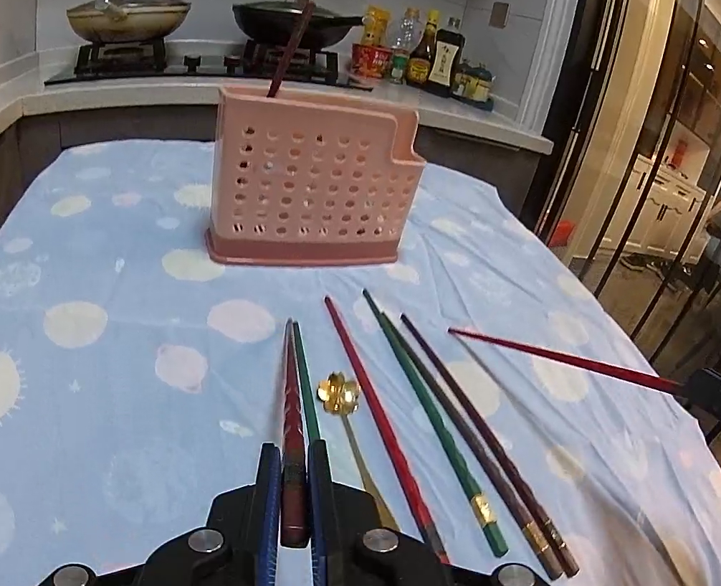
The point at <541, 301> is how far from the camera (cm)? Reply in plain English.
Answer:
The camera is 45.6 cm from the point at <541, 301>.
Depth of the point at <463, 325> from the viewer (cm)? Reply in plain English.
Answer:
The depth is 37.5 cm.
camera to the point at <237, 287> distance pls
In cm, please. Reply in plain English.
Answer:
I'd estimate 33.9 cm.
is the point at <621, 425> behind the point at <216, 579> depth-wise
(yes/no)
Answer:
Yes
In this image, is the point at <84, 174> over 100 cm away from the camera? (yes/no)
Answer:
No
